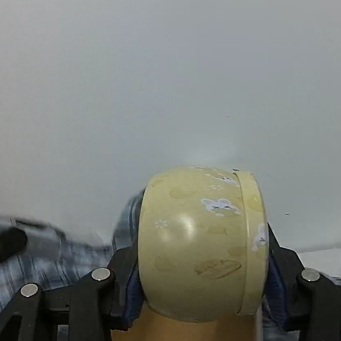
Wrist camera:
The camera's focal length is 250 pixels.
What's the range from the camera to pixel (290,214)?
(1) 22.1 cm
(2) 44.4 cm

2

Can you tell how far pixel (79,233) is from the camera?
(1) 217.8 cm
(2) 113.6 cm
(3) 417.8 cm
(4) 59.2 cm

4

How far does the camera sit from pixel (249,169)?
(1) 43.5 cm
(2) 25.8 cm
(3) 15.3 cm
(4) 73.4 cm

1

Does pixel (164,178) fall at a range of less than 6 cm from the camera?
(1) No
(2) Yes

1

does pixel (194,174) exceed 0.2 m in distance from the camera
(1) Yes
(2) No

2

